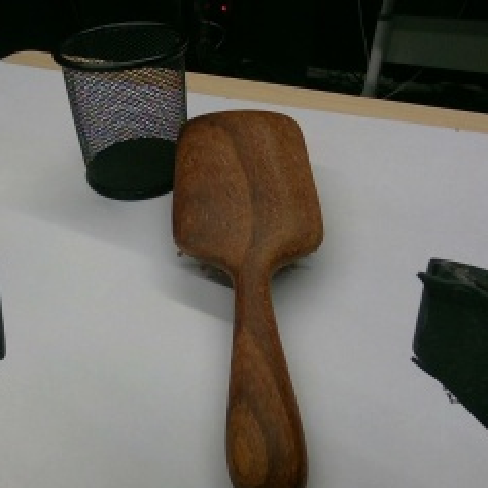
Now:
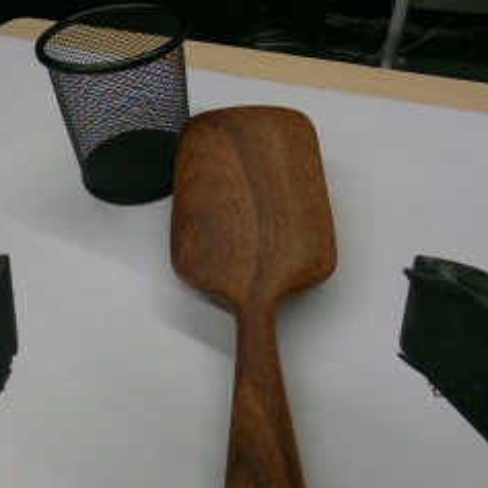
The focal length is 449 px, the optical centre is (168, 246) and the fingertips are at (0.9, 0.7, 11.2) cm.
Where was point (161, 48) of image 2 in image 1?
[165, 53]
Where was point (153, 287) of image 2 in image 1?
[154, 266]
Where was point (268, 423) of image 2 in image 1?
[265, 362]
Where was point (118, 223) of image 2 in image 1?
[121, 214]
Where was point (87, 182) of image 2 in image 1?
[91, 179]
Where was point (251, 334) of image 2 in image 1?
[248, 291]
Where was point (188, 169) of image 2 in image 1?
[188, 160]
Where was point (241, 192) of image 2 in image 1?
[237, 176]
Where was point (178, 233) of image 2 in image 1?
[179, 211]
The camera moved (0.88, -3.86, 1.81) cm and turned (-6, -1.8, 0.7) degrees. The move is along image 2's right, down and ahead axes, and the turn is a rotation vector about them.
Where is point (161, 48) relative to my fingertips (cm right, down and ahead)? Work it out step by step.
Same point in image 1: (165, 53)
Lens distortion: small
With the camera's turn undone = (165, 53) rotated by (6, 1.8, -0.7) degrees = (177, -6)
Parallax in y = -6 - 48 = -54 px
Pixels from centre = -6 - 246 = -252 px
Depth = (focal length · move down - pixels from centre · move ahead) / parallax = (449 · (-3.86) - (-252) · 1.81) / (-54) = (-1733.14 - (-456.12)) / (-54) = -1277.02 / (-54) = 23.6 cm
Right of the camera = (x - centre x) · depth / focal length = (161 - 168) · 23.6 / 449 = -0.4 cm
Down from the camera = (y - centre y) · depth / focal length = (48 - 246) · 23.6 / 449 = -10.4 cm
Offset = (right, down, depth) - fingertips = (-0.4, -10.4, 23.6) - (0.9, 0.7, 11.2) = (-1.3, -11.1, 12.4) cm
Is that point where the fingertips would close? no
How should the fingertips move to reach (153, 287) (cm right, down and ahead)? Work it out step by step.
Same point in image 1: (154, 266)
Lens distortion: small
With the camera's turn undone = (154, 266) rotated by (6, 1.8, -0.7) degrees = (168, 219)
Parallax in y = 219 - 287 = -68 px
Pixels from centre = 219 - 246 = -27 px
Depth = (focal length · move down - pixels from centre · move ahead) / parallax = (449 · (-3.86) - (-27) · 1.81) / (-68) = (-1733.14 - (-48.87)) / (-68) = -1684.27 / (-68) = 24.8 cm
Right of the camera = (x - centre x) · depth / focal length = (153 - 168) · 24.8 / 449 = -0.8 cm
Down from the camera = (y - centre y) · depth / focal length = (287 - 246) · 24.8 / 449 = 2.3 cm
Offset = (right, down, depth) - fingertips = (-0.8, 2.3, 24.8) - (0.9, 0.7, 11.2) = (-1.7, 1.6, 13.6) cm
Is that point where the fingertips would close? no
